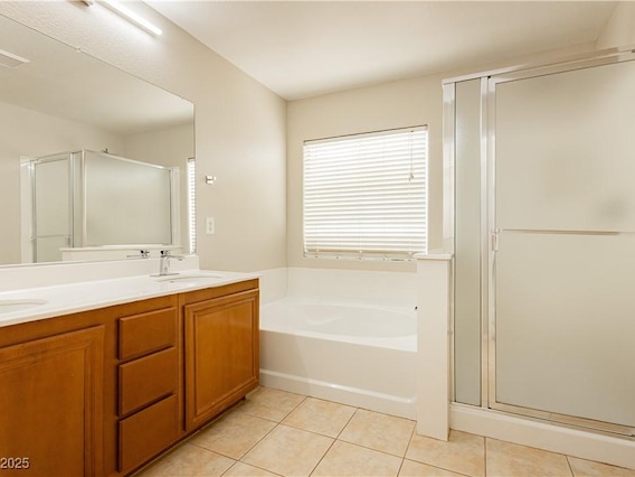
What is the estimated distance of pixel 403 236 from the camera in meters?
3.05

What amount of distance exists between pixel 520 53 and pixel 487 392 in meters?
2.51

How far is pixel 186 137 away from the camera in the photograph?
7.72 ft

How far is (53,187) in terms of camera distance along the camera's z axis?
1.63m

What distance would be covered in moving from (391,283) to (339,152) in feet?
4.56

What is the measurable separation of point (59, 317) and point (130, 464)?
27.4 inches

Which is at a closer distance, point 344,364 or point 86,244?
point 86,244

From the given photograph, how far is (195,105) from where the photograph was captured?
241 centimetres

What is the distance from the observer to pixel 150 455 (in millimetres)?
1474

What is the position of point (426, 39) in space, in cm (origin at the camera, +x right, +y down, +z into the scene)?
(79, -143, 239)

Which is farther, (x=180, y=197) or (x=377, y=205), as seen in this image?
(x=377, y=205)

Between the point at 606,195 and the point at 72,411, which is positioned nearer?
the point at 72,411

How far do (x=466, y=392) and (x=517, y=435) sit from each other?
0.97 feet

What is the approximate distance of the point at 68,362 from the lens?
3.89 ft

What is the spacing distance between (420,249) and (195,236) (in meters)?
1.90

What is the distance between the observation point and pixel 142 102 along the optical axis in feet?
6.81

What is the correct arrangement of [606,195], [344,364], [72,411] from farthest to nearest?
[344,364]
[606,195]
[72,411]

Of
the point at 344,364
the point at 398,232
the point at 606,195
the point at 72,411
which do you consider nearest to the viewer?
the point at 72,411

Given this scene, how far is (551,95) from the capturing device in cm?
166

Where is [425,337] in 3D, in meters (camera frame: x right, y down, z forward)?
(0.60, 0.55, 1.84)

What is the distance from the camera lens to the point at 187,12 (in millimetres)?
2133

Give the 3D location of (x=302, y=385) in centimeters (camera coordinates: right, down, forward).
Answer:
(-10, 102, 231)

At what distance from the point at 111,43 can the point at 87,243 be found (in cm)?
112
